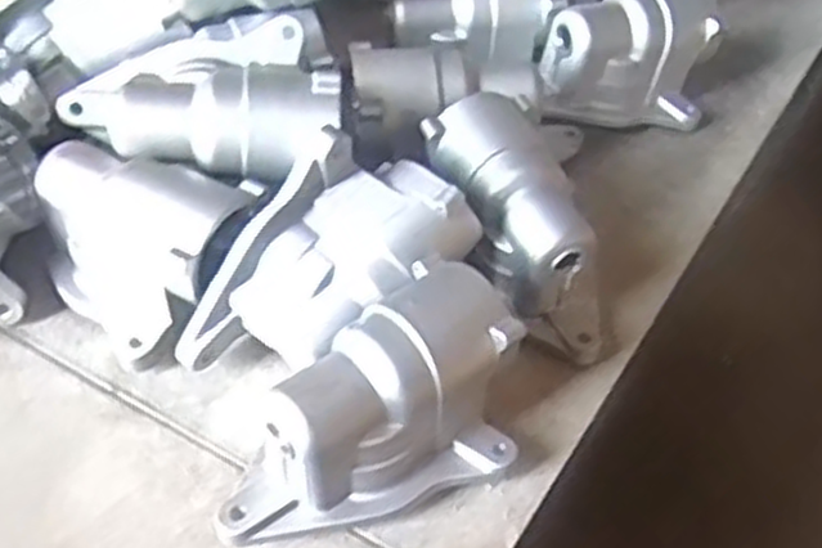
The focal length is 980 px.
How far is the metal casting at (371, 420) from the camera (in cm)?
55.9
